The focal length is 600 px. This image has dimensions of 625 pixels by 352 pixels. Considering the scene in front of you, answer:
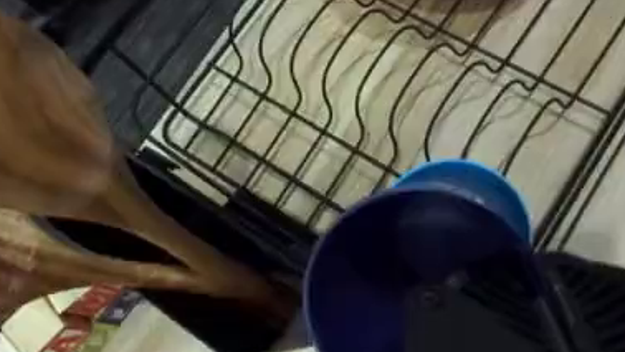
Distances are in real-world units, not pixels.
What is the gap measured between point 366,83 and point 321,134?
53mm

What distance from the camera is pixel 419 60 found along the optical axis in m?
0.446

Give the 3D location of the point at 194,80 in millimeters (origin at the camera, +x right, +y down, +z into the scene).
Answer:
(-89, -73, 487)

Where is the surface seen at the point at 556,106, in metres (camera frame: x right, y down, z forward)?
(0.172, -0.049, 0.410)

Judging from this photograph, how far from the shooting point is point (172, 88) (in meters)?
1.546

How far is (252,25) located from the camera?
49.1cm

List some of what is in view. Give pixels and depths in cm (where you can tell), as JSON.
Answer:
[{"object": "rack", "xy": [366, 76], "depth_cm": 44.9}, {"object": "black holder", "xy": [224, 304], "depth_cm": 31.6}, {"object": "blue cup", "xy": [412, 266]}]

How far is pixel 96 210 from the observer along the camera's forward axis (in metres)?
0.267

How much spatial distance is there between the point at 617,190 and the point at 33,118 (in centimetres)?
33.8

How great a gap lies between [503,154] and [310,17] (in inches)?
7.32

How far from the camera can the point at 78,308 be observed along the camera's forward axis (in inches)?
15.42

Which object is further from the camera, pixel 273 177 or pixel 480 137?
pixel 273 177

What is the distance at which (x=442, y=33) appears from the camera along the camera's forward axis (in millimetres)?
448

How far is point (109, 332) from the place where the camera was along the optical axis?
432mm

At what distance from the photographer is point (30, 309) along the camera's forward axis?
1.278 feet

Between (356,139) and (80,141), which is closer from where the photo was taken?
(80,141)

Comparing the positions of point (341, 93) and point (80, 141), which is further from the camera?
point (341, 93)

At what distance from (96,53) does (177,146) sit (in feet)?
0.304
